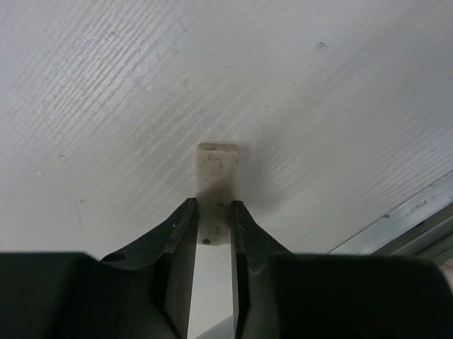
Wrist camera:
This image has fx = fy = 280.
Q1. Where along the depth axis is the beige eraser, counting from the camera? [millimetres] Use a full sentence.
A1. The photo places the beige eraser at a depth of 137 mm.

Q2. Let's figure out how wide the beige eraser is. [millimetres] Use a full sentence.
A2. The estimated width of the beige eraser is 19 mm.

